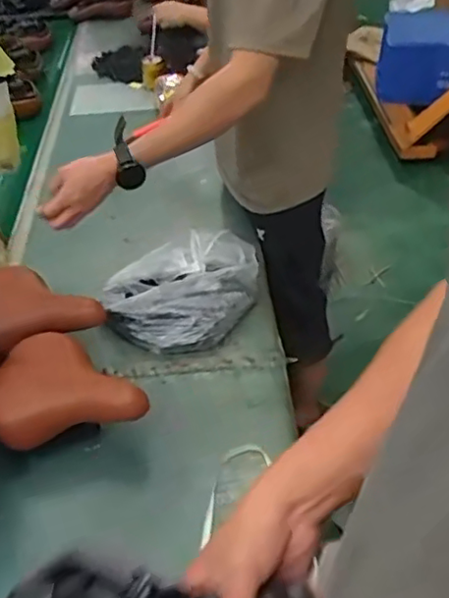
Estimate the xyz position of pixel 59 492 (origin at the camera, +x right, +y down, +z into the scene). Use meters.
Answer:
(-0.230, 0.269, 0.839)

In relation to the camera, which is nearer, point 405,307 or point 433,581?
point 433,581

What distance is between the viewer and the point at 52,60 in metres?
2.125

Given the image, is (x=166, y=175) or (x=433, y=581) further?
(x=166, y=175)

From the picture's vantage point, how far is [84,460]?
88.2 cm

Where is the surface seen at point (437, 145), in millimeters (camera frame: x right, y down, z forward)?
(886, -642, 2612)

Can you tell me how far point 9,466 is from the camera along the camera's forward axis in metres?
0.860

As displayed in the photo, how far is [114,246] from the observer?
1300 millimetres

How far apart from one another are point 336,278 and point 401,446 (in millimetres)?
1923

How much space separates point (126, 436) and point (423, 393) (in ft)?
2.211

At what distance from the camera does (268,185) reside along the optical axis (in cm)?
122.4

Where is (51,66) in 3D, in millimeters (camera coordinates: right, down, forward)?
(-610, -820, 2101)

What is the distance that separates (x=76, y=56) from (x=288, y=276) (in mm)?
1305

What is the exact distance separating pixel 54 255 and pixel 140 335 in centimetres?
31.3

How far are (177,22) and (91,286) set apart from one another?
3.929 feet

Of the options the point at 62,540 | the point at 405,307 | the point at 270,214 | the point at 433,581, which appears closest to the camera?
the point at 433,581

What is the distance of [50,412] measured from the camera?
0.846 m

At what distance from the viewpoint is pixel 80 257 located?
125.5 cm

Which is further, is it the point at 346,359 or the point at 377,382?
the point at 346,359

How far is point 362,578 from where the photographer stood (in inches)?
13.49

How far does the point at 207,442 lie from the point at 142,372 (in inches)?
7.00

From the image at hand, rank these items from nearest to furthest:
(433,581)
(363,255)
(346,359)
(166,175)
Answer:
(433,581) → (166,175) → (346,359) → (363,255)

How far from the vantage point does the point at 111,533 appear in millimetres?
801
